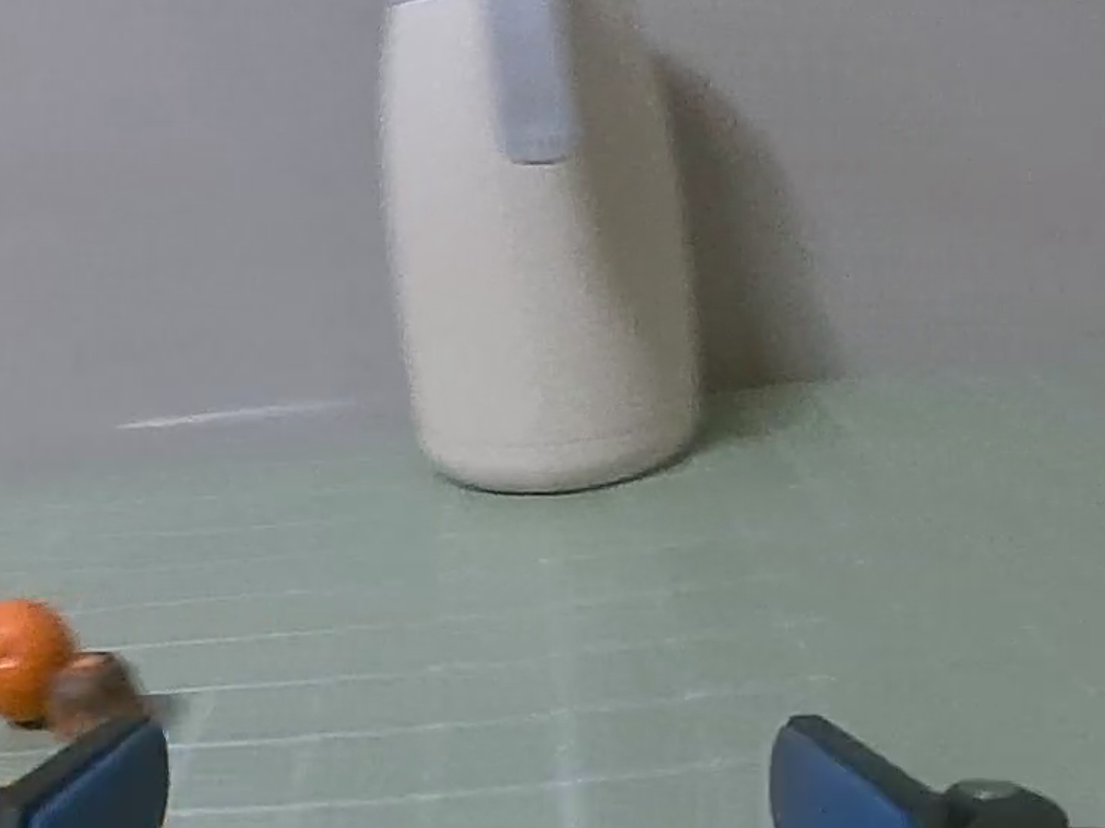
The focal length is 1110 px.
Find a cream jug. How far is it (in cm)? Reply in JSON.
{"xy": [539, 234], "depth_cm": 42.8}
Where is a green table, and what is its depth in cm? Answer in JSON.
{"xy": [945, 589], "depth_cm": 34.5}
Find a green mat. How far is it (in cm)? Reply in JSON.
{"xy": [798, 589], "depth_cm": 36.1}
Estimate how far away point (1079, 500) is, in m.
0.386
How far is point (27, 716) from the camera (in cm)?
33.0
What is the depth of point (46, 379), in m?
0.602
